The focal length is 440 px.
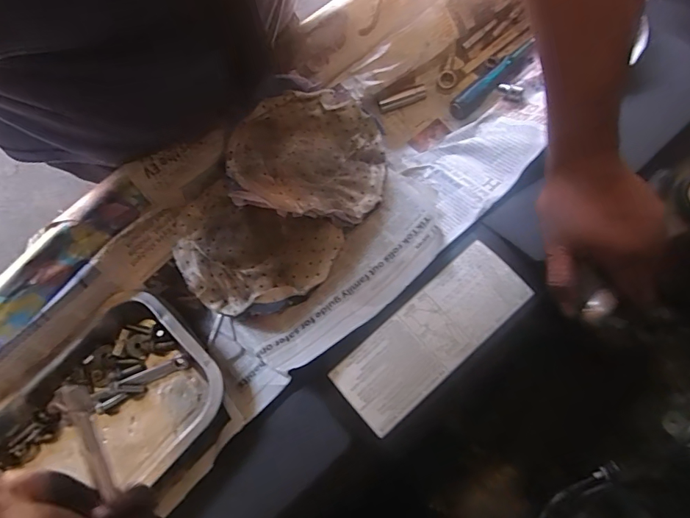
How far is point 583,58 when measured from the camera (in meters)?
0.338

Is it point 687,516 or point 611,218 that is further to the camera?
point 687,516

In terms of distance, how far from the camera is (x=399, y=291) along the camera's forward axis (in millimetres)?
456

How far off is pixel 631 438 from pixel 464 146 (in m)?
0.407

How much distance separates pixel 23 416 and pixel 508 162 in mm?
597

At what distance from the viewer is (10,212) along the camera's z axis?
5.534 feet

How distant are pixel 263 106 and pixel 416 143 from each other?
0.639ft

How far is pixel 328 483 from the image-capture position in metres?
0.501

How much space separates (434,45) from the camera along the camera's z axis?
53.7 cm

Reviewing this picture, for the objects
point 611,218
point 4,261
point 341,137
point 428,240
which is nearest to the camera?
point 611,218

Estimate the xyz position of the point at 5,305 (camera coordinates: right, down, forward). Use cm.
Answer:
(-34.7, 4.8, 46.7)

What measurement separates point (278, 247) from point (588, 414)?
1.478 feet

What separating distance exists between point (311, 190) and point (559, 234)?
24.9cm

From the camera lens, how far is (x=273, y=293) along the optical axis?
0.461 m

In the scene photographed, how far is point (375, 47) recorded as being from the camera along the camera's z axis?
527 millimetres

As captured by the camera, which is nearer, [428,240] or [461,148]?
[428,240]

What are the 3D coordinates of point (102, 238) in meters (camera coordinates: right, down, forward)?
(-0.260, -0.022, 0.484)

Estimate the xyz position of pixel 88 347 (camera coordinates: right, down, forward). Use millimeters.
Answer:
(-291, 101, 513)

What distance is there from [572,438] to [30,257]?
2.206 ft

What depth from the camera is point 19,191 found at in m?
1.690

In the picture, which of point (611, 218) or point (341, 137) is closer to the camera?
point (611, 218)

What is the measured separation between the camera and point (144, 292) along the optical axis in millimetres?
491

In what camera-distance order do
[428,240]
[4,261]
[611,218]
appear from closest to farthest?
1. [611,218]
2. [428,240]
3. [4,261]
